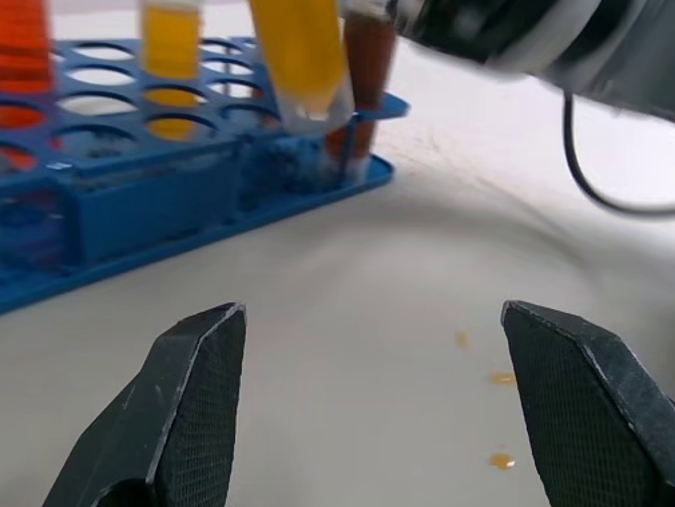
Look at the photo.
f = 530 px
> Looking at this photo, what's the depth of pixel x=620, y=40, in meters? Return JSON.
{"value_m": 0.197}
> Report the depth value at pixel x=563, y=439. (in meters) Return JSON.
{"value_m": 0.079}
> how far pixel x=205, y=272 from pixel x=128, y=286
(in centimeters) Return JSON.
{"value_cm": 2.9}
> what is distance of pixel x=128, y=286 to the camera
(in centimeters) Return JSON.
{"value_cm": 19.1}
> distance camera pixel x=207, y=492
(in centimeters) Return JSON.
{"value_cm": 7.4}
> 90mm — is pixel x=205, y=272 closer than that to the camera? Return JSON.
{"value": false}
